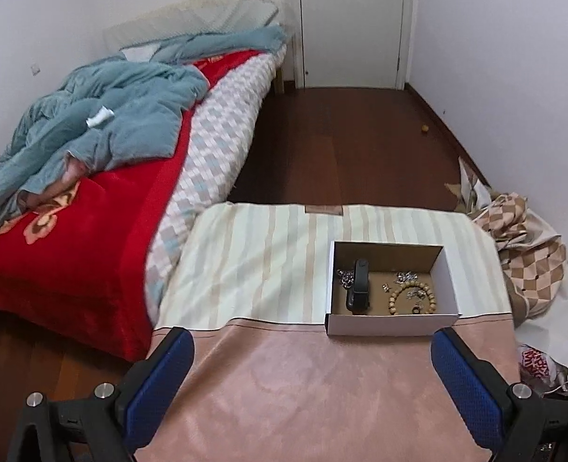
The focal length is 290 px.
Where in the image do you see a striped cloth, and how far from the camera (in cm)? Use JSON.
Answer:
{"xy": [261, 254], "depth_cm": 49.1}

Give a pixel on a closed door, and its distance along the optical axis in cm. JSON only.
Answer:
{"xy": [350, 4], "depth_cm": 163.2}

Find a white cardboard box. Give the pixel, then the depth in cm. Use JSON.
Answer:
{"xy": [383, 325], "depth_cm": 34.8}

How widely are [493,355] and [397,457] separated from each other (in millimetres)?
212

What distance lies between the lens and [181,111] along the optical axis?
0.793 metres

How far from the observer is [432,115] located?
66.35 inches

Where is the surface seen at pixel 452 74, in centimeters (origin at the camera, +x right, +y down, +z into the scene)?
(96.3, -94.4, 131.1)

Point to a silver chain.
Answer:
(345,277)

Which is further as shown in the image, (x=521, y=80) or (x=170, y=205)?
(x=521, y=80)

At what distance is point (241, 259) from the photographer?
48.8cm

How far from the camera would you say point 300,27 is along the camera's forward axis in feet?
5.943

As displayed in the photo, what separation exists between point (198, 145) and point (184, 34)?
5.696ft

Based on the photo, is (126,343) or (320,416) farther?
(126,343)

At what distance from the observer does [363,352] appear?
36.4cm

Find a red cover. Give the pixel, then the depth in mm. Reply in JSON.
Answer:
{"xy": [87, 245], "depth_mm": 477}

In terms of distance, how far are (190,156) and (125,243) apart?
1.019 feet

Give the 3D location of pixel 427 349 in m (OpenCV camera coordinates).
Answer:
(0.203, 0.169, 0.352)

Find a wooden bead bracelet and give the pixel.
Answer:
(410,299)

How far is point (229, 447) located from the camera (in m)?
0.290

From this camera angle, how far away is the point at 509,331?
341 mm

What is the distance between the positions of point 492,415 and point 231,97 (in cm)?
107.3

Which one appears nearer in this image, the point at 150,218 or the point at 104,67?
the point at 150,218

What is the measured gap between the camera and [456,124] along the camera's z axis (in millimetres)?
1395
